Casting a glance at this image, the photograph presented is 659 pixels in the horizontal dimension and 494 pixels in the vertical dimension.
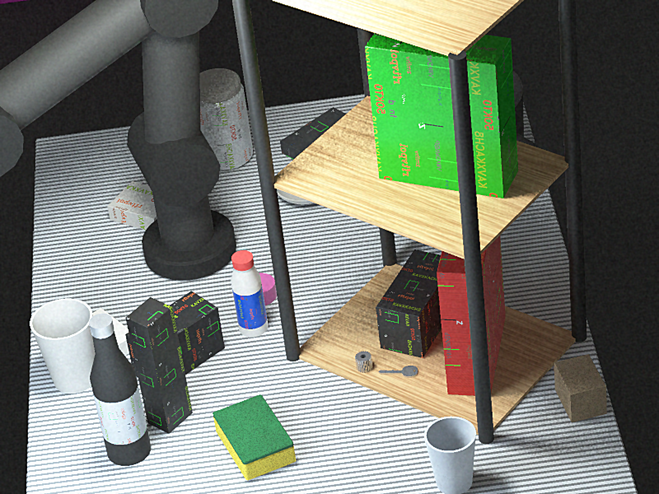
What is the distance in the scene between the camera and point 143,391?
2870 mm

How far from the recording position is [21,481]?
161.37 inches

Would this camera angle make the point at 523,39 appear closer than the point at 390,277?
No

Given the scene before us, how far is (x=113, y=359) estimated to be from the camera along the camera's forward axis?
2753 mm

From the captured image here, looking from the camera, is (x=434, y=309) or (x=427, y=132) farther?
(x=434, y=309)

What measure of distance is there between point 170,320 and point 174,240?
345mm

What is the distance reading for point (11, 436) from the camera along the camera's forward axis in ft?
13.78

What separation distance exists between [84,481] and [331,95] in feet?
7.56

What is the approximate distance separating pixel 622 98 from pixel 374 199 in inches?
88.41

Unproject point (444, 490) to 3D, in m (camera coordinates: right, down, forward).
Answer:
(0.148, 0.314, 2.746)

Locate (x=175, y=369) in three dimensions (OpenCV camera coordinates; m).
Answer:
(-0.206, 0.164, 2.853)

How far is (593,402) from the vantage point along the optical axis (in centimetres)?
281.6

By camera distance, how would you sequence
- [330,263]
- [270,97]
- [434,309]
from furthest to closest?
[270,97] → [330,263] → [434,309]

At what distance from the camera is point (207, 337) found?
9.782 ft

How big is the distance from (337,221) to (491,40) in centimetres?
65.4

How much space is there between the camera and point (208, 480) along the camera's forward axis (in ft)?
9.23

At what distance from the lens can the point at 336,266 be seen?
10.293 ft

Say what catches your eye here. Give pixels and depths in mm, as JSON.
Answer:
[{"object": "key", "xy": [404, 371], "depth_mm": 2929}]
